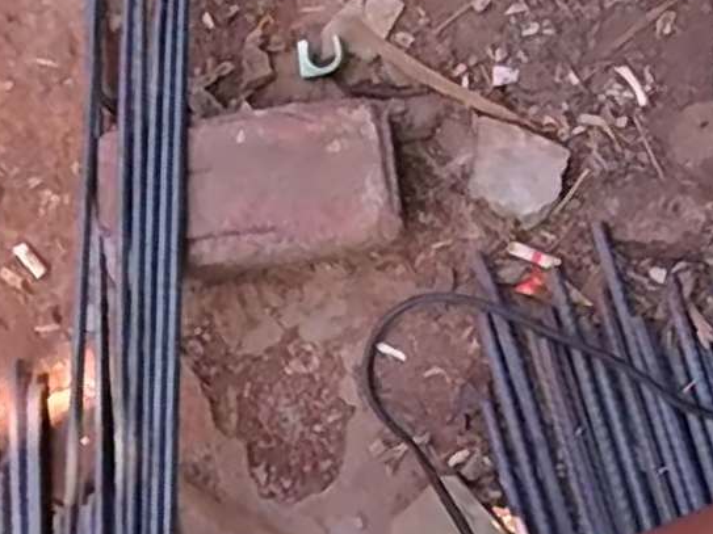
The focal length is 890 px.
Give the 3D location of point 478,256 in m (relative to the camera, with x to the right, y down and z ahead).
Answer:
(0.084, -0.007, 0.598)

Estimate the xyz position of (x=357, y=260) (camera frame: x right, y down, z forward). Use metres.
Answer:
(0.003, -0.005, 0.623)

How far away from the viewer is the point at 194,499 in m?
0.599

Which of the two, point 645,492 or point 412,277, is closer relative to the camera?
point 645,492

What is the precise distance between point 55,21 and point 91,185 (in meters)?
0.159

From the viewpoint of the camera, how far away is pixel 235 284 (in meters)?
0.632

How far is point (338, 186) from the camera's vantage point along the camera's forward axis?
1.878 feet

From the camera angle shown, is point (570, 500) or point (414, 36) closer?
point (570, 500)

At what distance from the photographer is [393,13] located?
645 mm

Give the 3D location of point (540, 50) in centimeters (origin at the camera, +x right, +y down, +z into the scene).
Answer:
(13.4, -15.7, 62.6)

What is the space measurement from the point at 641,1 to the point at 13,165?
0.464m

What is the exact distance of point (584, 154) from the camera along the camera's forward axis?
60.4cm

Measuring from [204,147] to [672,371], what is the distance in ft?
1.101

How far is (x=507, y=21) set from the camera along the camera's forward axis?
63.4cm

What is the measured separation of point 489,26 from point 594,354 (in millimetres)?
251

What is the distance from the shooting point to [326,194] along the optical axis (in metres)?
0.572

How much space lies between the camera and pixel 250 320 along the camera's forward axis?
0.627m

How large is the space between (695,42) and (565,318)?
22.1 cm

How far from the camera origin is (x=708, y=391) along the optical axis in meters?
0.551

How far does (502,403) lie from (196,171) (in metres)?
0.248

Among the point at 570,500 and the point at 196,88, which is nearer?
the point at 570,500
